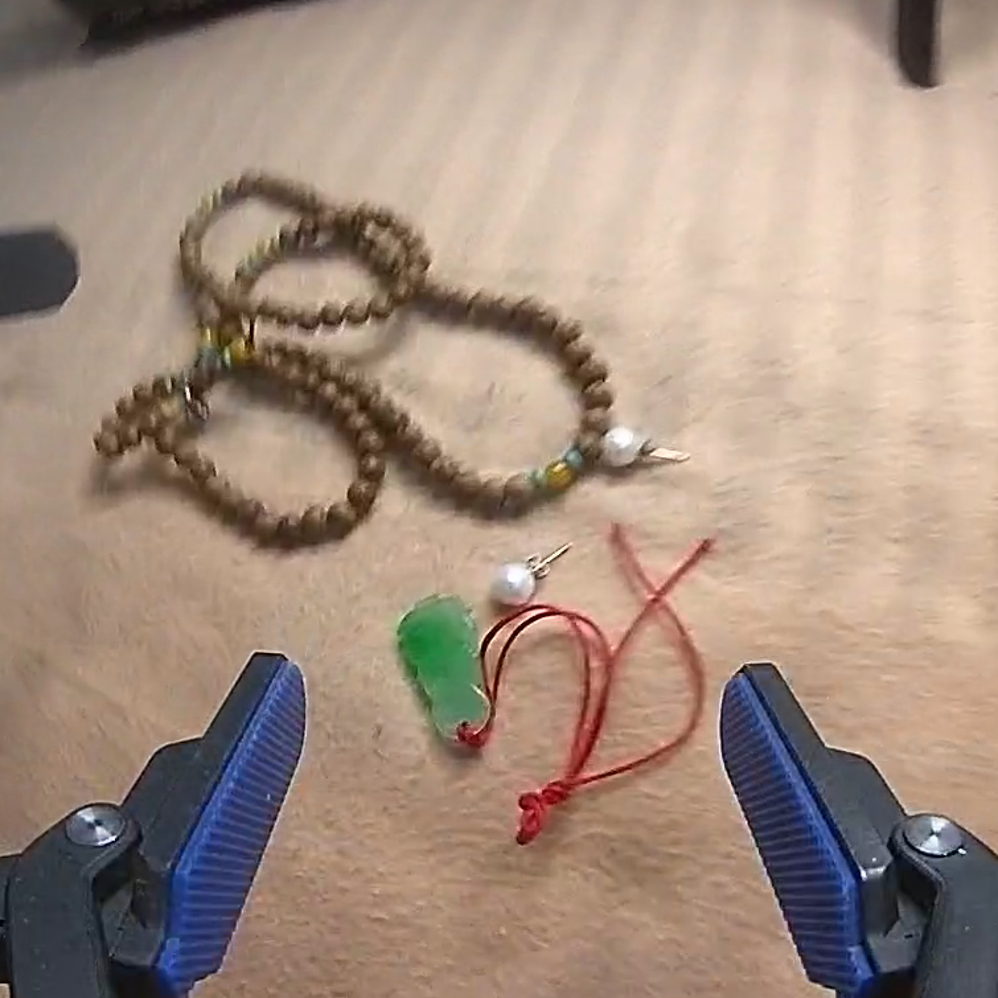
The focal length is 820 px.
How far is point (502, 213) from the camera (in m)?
0.23
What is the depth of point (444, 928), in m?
0.15
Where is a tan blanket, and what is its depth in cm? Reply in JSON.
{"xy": [911, 320], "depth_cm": 18.3}
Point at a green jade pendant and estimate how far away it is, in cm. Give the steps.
Position in the image: (434, 643)
Opposite edges: (423, 601), (470, 727)
Size in pixels = √((470 − 423)² + (727 − 601)²) = 134 px
Actual size ≈ 2.9 cm
Depth = focal length × actual size / size in pixels = 820 × 2.9 / 134 = 17.7 cm
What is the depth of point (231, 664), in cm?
18.1
